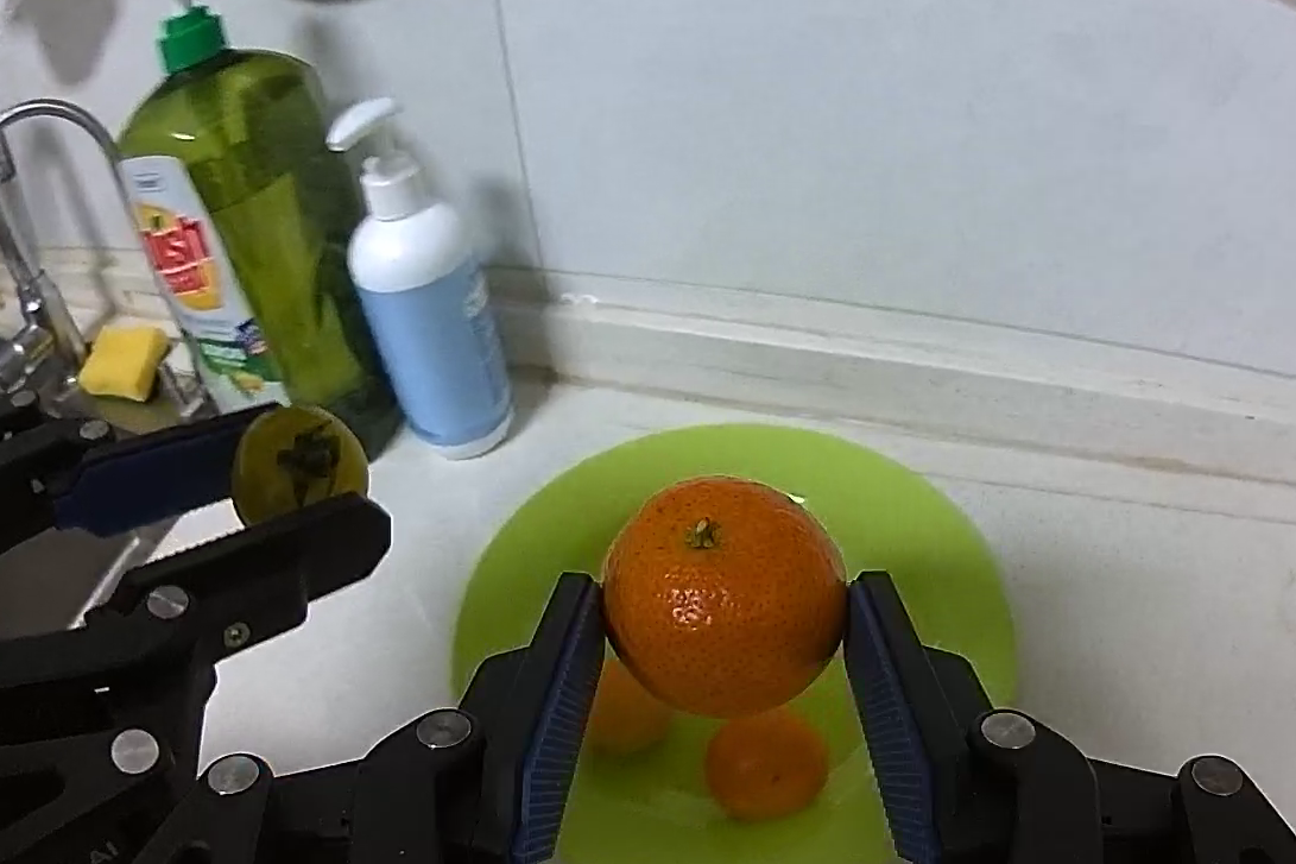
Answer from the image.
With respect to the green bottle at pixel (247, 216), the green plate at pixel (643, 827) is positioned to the right in the frame.
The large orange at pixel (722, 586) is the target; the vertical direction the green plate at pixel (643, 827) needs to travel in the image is up.
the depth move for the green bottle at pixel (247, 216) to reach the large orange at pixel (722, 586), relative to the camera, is closer
